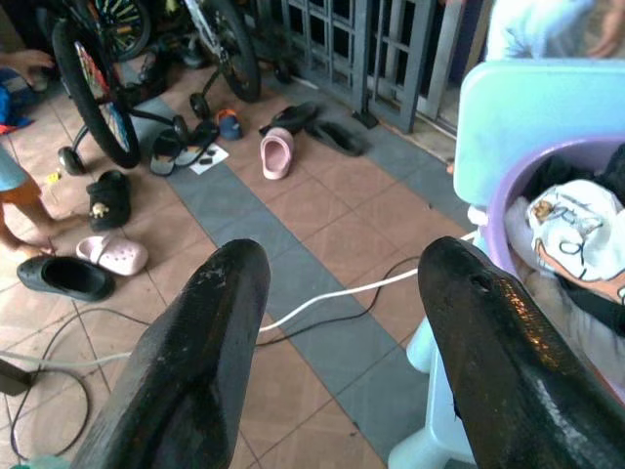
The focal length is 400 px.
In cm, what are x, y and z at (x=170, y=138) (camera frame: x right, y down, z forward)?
(-46.7, -31.2, 128.6)

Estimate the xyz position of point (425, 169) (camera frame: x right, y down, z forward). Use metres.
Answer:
(0.335, -0.196, 1.199)

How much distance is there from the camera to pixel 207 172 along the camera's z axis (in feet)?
4.061

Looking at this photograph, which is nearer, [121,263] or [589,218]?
[589,218]

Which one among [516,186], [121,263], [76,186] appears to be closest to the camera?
[516,186]

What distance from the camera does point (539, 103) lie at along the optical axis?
419 mm

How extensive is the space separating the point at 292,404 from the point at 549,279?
64.2 centimetres

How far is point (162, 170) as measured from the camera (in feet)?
4.010

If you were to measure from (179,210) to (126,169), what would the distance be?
0.268 m

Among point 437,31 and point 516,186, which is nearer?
point 516,186

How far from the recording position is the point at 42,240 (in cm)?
111.8

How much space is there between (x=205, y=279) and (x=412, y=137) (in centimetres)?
129.0

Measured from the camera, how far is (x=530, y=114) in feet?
1.403

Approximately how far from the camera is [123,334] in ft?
3.068

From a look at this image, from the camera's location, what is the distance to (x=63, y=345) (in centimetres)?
93.3

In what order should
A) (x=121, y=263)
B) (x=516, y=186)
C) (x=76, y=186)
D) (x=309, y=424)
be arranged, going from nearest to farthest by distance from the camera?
(x=516, y=186), (x=309, y=424), (x=121, y=263), (x=76, y=186)

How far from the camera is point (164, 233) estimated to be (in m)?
1.104

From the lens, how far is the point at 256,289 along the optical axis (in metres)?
0.090

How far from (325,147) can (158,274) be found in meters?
0.638

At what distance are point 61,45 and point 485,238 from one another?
3.759ft

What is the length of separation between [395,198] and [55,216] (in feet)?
3.275

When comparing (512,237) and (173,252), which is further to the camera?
(173,252)

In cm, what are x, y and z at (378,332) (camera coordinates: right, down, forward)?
(14.6, 22.5, 90.9)
